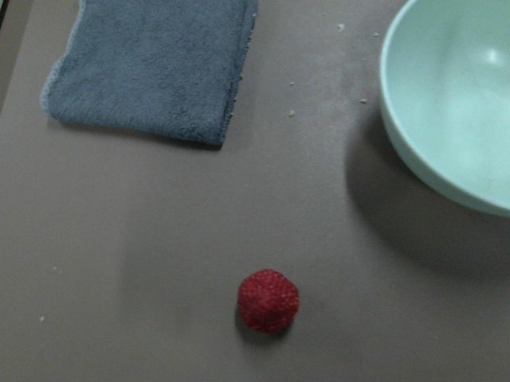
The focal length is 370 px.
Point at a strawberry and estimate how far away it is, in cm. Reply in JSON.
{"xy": [268, 298], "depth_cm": 17.8}
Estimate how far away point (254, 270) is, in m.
0.21
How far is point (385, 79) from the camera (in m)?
0.18
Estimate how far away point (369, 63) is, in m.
0.24
